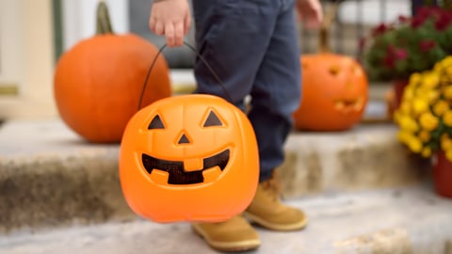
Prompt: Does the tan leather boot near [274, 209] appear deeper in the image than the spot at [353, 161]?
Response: no

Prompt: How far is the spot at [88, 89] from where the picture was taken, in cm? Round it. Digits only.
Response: 152

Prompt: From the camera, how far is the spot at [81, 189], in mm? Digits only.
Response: 1435

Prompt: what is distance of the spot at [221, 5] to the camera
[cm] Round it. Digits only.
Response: 124

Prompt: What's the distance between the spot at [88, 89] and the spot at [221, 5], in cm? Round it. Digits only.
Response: 40

